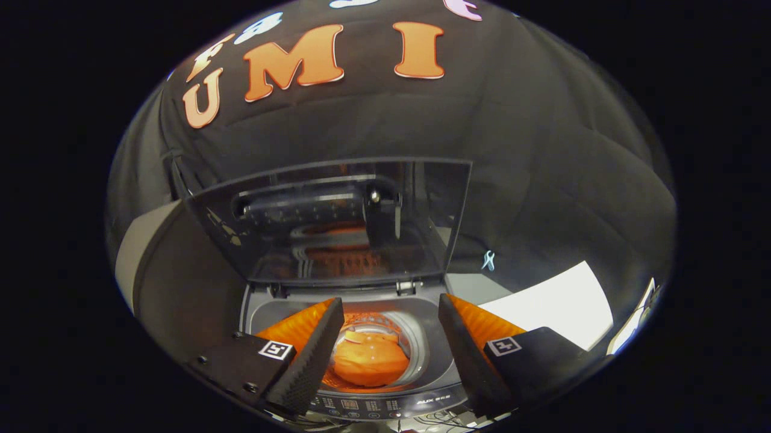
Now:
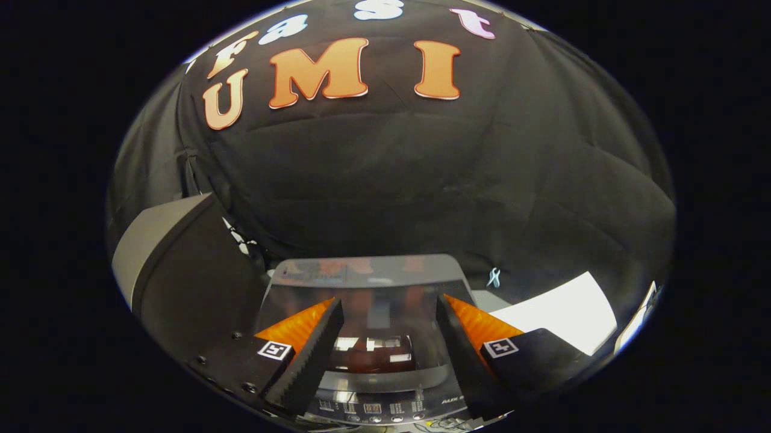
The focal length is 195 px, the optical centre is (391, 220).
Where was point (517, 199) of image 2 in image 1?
[510, 181]
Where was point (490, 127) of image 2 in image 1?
[479, 106]
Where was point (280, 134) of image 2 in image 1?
[259, 126]
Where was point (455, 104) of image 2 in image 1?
[440, 83]
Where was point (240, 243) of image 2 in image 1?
[231, 236]
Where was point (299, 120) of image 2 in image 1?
[275, 110]
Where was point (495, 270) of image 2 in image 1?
[489, 253]
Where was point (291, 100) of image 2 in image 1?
[266, 91]
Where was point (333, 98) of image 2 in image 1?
[309, 85]
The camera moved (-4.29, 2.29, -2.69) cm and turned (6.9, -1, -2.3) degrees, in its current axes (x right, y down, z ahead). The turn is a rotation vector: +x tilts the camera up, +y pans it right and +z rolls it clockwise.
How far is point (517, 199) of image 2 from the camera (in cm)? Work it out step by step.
Same point in image 1: (510, 181)
Lens distortion: too large to triangulate
Depth by eye ≈ 79.8 cm
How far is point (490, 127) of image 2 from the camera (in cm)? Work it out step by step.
Same point in image 1: (479, 106)
Lens distortion: too large to triangulate
Depth by eye ≈ 63.6 cm
